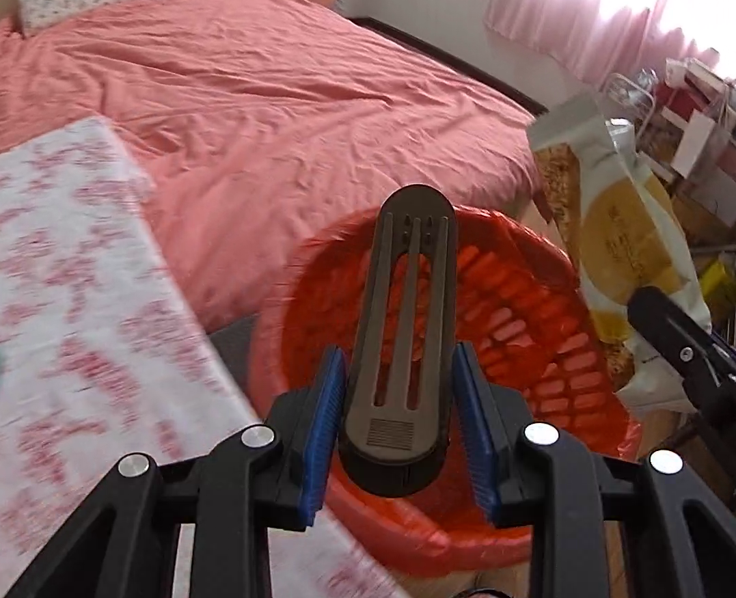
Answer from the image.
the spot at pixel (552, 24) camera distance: 180.8cm
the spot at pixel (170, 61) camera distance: 99.2cm
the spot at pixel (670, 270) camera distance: 13.7cm
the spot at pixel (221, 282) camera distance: 56.0cm
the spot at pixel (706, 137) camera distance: 117.5cm
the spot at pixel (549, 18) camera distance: 179.5cm
